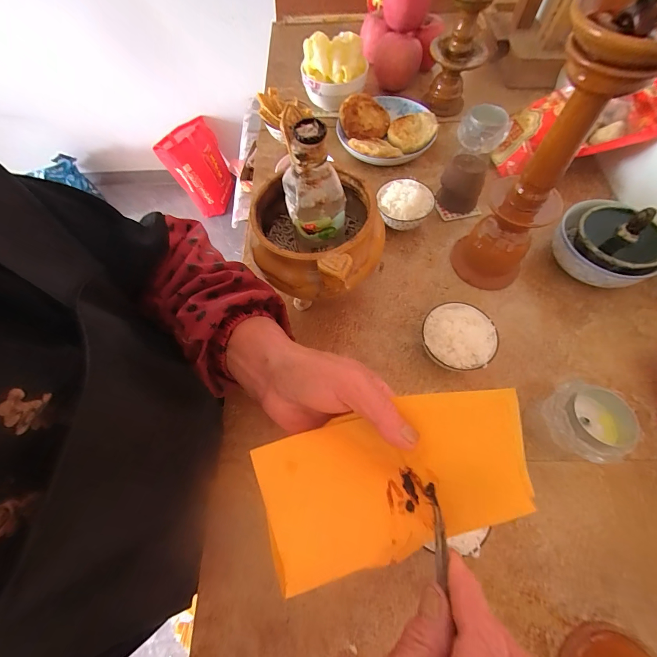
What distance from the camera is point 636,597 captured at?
11.16 inches

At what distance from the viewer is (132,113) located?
133.7cm

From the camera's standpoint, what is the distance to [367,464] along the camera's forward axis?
0.205 metres

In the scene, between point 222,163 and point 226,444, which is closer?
point 226,444

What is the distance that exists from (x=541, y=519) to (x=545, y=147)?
14.63 inches

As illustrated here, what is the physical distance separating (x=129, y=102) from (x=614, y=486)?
1.886 meters

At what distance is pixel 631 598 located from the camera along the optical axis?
28.3 cm

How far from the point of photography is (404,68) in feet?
2.034

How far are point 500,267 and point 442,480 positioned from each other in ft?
1.047

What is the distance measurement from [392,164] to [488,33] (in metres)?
0.394

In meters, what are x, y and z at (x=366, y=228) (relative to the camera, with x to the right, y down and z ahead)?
(0.038, -0.101, 0.308)

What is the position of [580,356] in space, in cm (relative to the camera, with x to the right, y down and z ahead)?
(31.7, 3.5, 38.5)

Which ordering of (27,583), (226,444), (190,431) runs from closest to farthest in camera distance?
1. (27,583)
2. (190,431)
3. (226,444)

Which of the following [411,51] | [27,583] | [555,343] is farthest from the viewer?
[411,51]

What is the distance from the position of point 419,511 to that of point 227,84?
166.1cm

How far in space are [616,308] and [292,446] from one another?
0.471 metres

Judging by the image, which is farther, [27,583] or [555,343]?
[555,343]

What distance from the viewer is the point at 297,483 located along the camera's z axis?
182 millimetres

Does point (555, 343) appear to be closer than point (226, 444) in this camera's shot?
No

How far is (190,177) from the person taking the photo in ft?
4.463

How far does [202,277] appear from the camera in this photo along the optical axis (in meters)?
0.261

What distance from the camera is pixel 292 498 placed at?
17.5cm

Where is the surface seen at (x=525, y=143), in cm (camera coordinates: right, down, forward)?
(30.0, -28.1, 46.6)
